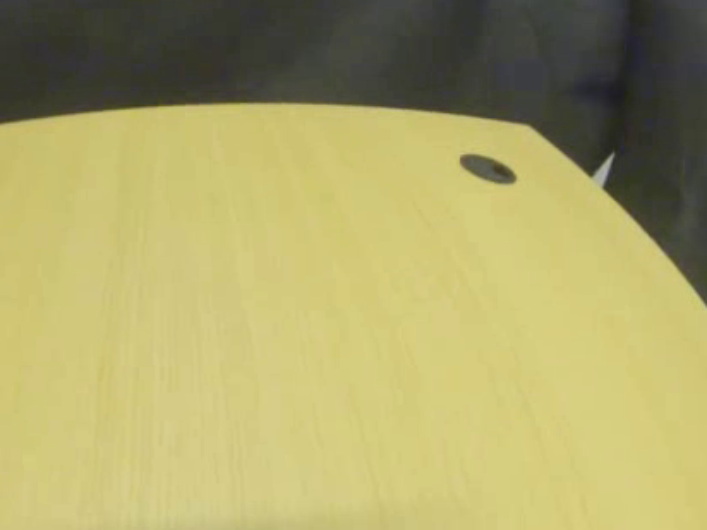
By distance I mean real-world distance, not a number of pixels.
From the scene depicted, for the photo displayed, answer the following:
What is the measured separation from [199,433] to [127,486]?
0.148 feet

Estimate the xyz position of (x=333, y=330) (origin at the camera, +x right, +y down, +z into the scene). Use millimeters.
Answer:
(-12, 41, 319)

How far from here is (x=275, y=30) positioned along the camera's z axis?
65.3cm

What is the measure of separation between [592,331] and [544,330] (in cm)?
4.6

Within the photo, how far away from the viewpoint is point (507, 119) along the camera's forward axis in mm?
826

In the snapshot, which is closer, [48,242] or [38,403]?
[38,403]

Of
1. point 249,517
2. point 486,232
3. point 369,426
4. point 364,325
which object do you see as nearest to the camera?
point 249,517

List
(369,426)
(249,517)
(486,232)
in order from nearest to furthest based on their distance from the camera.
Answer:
1. (249,517)
2. (369,426)
3. (486,232)

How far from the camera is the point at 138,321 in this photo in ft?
0.97

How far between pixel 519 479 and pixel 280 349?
0.483ft

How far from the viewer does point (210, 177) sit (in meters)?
0.44

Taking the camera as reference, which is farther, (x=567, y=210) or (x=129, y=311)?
(x=567, y=210)

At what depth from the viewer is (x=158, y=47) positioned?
24.42 inches

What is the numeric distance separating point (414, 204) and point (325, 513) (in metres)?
0.30

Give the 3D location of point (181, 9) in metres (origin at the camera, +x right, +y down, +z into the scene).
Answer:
(-0.157, -0.357, 0.602)

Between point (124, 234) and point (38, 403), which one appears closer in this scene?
point (38, 403)

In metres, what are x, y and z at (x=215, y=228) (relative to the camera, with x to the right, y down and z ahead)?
(-0.092, -0.029, 0.382)

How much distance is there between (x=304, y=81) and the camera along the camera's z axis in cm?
70.5

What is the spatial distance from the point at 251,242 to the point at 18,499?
0.24 metres

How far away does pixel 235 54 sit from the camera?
65.6cm

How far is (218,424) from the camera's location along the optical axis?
0.25 metres

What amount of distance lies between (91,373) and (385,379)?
15.4 cm

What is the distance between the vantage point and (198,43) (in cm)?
63.4
